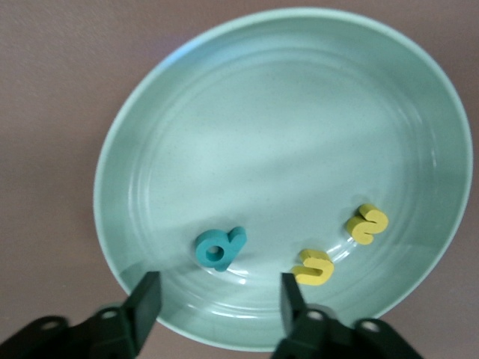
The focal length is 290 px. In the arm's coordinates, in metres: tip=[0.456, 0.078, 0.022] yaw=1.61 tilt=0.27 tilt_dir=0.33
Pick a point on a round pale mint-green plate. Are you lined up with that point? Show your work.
Round pale mint-green plate: at (314, 113)
Where the gripper would land: (221, 266)
Error right in the image ≈ 0.053 m
Error up in the image ≈ 0.092 m
Image right, in the arm's axes = (cos(yaw), sin(yaw)) = (cos(1.61), sin(1.61)) = (-0.039, 0.999)
Image up, in the arm's axes = (-sin(yaw), cos(yaw)) = (-0.999, -0.039)
Move = error right × image right + error up × image up = 0.053 × (-0.039, 0.999) + 0.092 × (-0.999, -0.039) = (-0.094, 0.049) m
Goal = tip + move = (0.456, 0.078) + (-0.094, 0.049) = (0.362, 0.127) m
Distance to move = √((-0.094)² + 0.049²) = 0.106 m
Lined up (within 0.02 m)? 0.106 ≥ 0.02, so no
